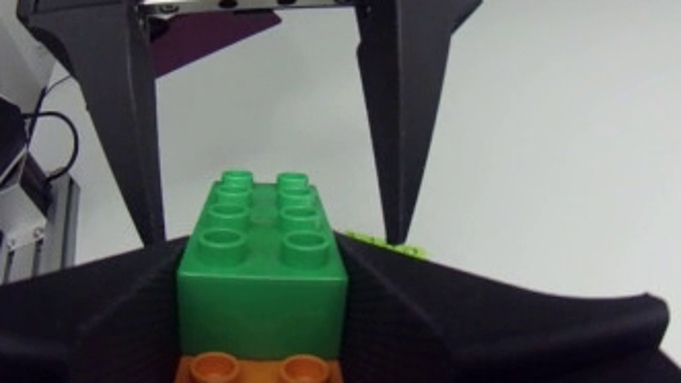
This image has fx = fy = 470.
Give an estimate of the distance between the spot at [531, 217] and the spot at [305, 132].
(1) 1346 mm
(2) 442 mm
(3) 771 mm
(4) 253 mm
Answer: 4
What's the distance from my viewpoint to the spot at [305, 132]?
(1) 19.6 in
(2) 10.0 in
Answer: 1
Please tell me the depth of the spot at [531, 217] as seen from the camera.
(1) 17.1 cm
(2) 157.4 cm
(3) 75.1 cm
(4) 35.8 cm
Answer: 4
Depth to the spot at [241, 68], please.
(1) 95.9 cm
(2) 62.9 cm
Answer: 2
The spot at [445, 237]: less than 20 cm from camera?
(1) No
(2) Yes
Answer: 1
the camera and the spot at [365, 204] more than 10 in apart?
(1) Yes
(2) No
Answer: 1
